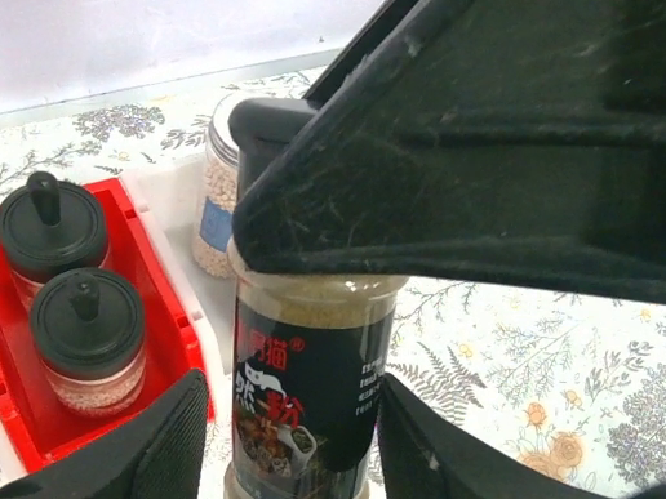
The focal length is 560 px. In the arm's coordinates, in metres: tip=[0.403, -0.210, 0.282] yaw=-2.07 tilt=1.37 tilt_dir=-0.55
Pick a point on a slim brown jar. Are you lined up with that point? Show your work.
Slim brown jar: at (312, 319)
Spot straight below the gripper: (294, 381)
Gap right in the picture ~ -0.006 m (measured in the arm's xy plane; from this camera angle, the point appears right of the landing spot)
Gap up in the picture ~ -0.003 m
Picture right, in the arm's axes = (cos(yaw), sin(yaw)) = (cos(-2.07), sin(-2.07)) = (-0.479, -0.878)
Picture up, in the arm's axes = (-sin(yaw), cos(yaw)) = (0.878, -0.479)
Move = gap right * picture right + gap up * picture up = -0.006 * (-0.479, -0.878) + (-0.003) * (0.878, -0.479) = (0.000, 0.007) m
Target = tip + move = (0.403, -0.210) + (0.000, 0.007) = (0.403, -0.203) m
Length of the move = sqrt(0.000**2 + 0.007**2) = 0.007 m
Lined up (within 0.02 m)? 0.007 < 0.02, so yes
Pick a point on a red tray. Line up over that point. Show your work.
Red tray: at (50, 433)
Spot straight below the gripper: (294, 381)
Gap right in the picture ~ -0.108 m
Gap up in the picture ~ 0.047 m (measured in the arm's xy plane; from this camera angle, the point appears below the landing spot)
Picture right, in the arm's axes = (cos(yaw), sin(yaw)) = (cos(-2.07), sin(-2.07)) = (-0.479, -0.878)
Picture up, in the arm's axes = (-sin(yaw), cos(yaw)) = (0.878, -0.479)
Move = gap right * picture right + gap up * picture up = -0.108 * (-0.479, -0.878) + 0.047 * (0.878, -0.479) = (0.093, 0.072) m
Target = tip + move = (0.403, -0.210) + (0.093, 0.072) = (0.496, -0.138) m
Length of the move = sqrt(0.093**2 + 0.072**2) = 0.118 m
Already lined up (within 0.02 m)? 0.118 >= 0.02, so no
